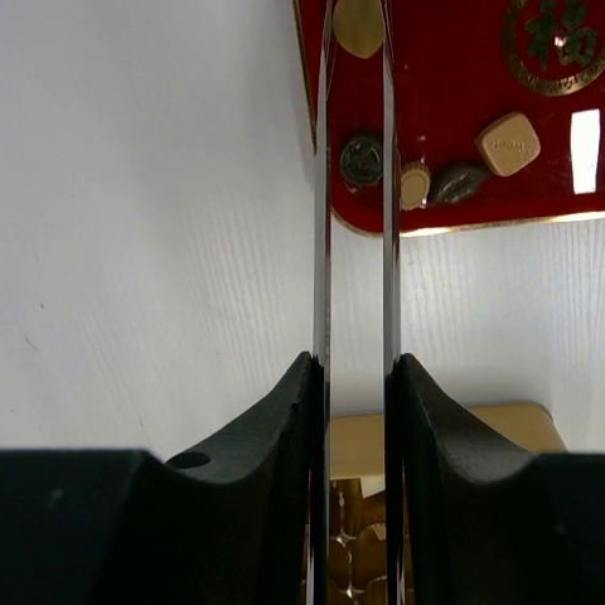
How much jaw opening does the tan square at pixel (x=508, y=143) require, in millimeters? Roughly 27mm.
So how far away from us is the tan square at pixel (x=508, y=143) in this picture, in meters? I'd estimate 0.238m.
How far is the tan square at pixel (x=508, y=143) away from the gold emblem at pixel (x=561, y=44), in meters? My estimate is 0.050m.
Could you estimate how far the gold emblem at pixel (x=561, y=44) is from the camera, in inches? The camera is 9.1in from the gold emblem at pixel (x=561, y=44).
